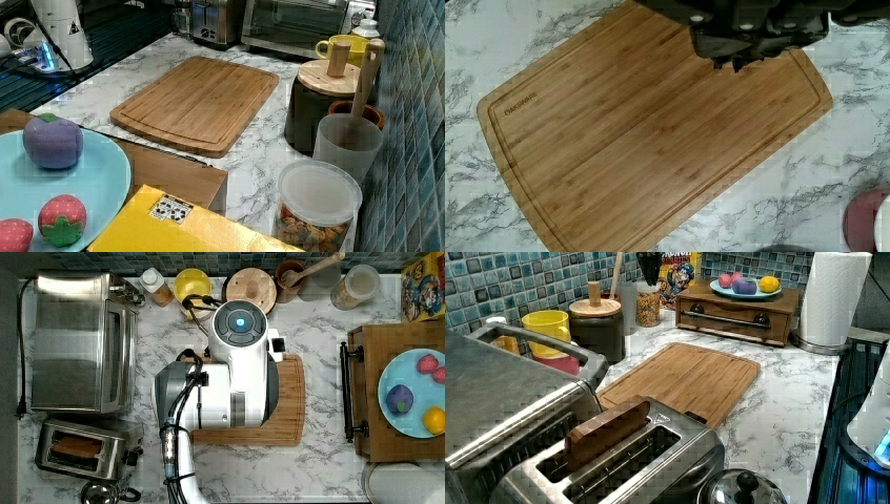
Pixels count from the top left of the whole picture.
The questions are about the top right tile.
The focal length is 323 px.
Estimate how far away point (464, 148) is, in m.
0.443
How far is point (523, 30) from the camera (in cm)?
48.5
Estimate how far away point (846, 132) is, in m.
0.434
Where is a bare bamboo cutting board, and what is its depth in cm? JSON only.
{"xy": [655, 152], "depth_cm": 41.9}
